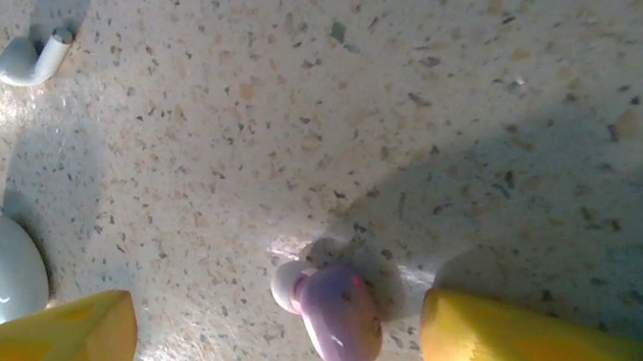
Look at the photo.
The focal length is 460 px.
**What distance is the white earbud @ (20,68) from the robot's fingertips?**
I'd put it at 11 centimetres.

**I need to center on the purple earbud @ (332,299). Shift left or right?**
I'd say right.

